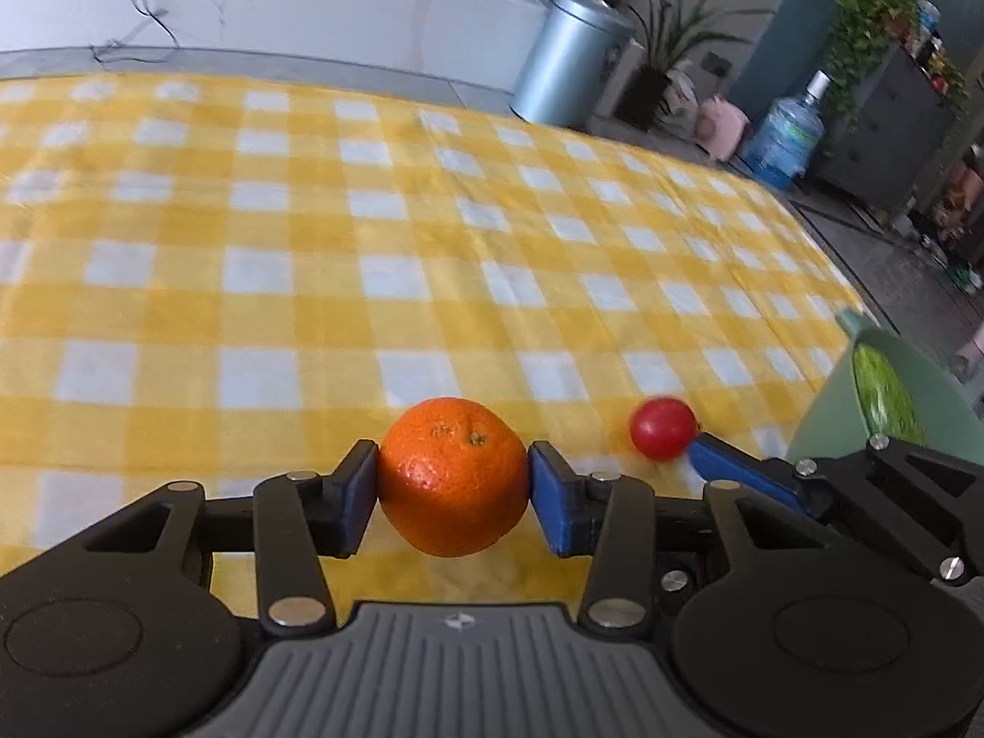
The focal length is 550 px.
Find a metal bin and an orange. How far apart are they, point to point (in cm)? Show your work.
Metal bin: pixel (569, 60), depth ≈ 136.4 cm
Orange: pixel (452, 476), depth ≈ 12.7 cm
Gap across the image ≈ 82.7 cm
Depth gap = 136.4 − 12.7 = 123.7 cm
Total distance = √(gap across the image² + depth gap²) = √(82.7² + 123.7²) = 148.8 cm
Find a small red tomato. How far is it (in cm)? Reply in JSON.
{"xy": [662, 426], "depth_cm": 21.4}
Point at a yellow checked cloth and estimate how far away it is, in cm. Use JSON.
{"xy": [310, 246], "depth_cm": 24.7}
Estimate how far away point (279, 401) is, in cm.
18.6
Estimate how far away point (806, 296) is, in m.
0.40
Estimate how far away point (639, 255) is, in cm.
34.1
